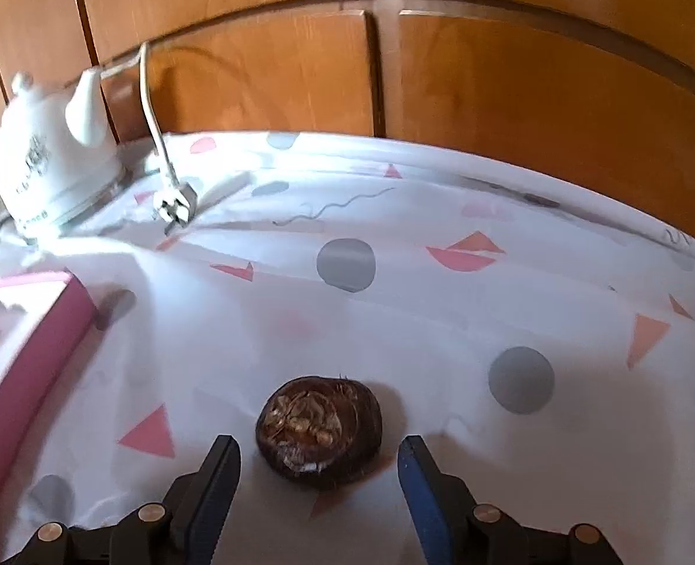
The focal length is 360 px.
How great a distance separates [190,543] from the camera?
0.056 meters

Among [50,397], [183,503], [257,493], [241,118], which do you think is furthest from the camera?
[241,118]

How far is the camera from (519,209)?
0.766 ft

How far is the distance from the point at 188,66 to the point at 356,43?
183 mm

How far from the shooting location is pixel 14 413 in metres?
0.108

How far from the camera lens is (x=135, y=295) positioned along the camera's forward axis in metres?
0.180

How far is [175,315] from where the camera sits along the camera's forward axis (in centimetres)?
16.7

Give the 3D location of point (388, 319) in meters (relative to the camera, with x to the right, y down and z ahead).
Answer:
(0.019, 0.017, 0.167)

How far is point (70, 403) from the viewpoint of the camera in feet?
0.426

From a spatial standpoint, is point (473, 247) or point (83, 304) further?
point (473, 247)

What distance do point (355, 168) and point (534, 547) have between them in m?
0.279

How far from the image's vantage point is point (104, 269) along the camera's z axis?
0.200 meters

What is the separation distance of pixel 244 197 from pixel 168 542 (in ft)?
0.840

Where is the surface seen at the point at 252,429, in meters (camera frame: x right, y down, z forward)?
(-0.036, 0.055, 0.126)

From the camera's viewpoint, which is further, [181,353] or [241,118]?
[241,118]

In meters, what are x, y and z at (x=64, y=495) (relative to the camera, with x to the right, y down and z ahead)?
(-0.117, 0.083, 0.095)

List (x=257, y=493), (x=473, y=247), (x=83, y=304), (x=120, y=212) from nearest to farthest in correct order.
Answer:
1. (x=257, y=493)
2. (x=83, y=304)
3. (x=473, y=247)
4. (x=120, y=212)

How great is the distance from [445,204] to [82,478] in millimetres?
257

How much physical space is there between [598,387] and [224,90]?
15.17 inches

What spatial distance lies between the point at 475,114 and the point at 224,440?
0.280 metres

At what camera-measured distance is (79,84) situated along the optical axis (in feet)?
0.792

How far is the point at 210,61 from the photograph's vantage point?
30.0 cm

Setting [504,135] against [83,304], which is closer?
[83,304]
